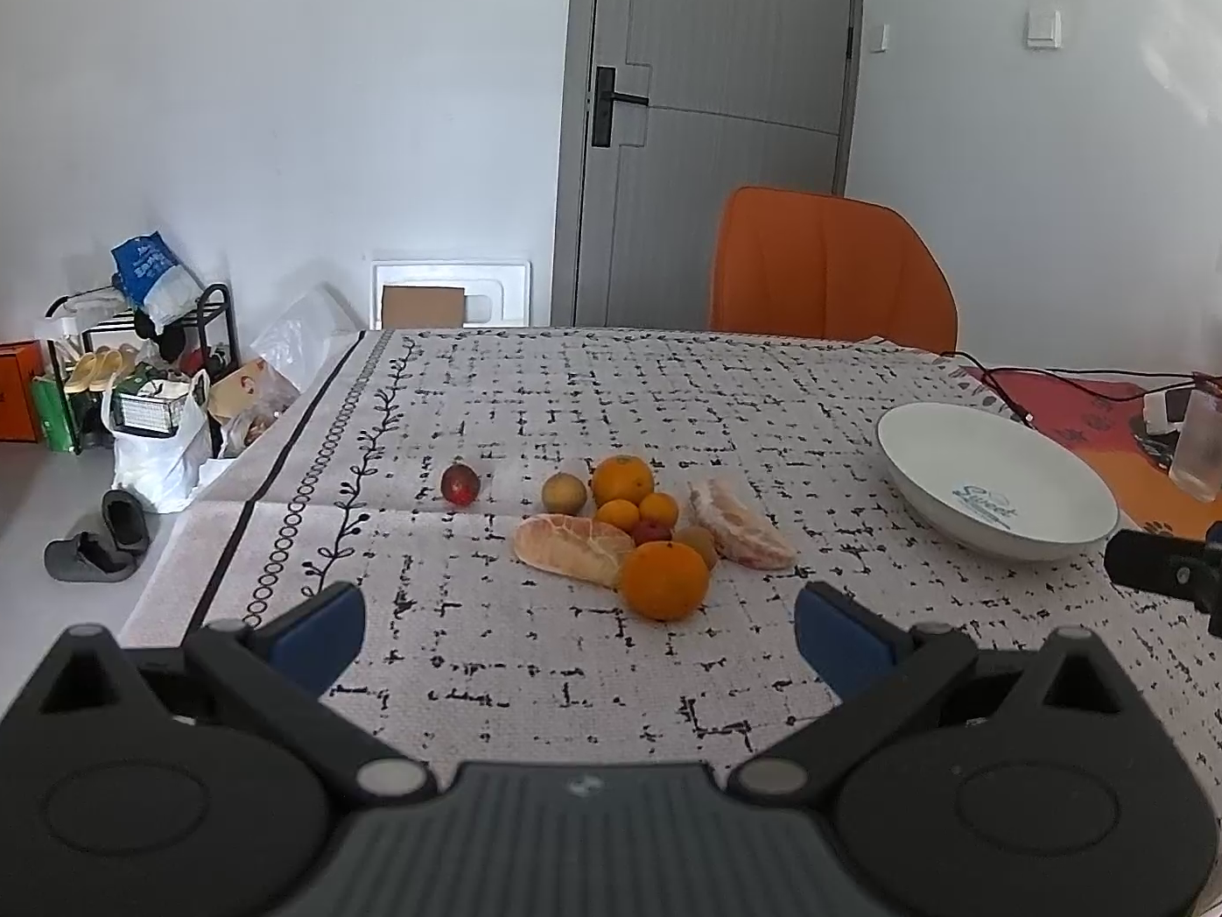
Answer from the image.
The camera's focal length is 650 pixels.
### Judging by the image, how wide do you think the small orange located at (665, 576) is?
1) 4.3 cm
2) 2.5 cm
1

### camera to the small orange located at (665, 576) distance pls
1) 13.1 cm
2) 20.1 cm
3) 47.2 cm
4) 30.8 cm
4

### Camera-to-yellow-green fruit located at (563, 494) range?
1) 38.6 cm
2) 56.1 cm
3) 81.6 cm
1

### How do the white plate located at (976, 474) and the dark red fruit located at (460, 482) compare, which is closer to the camera?
1) the dark red fruit
2) the white plate
1

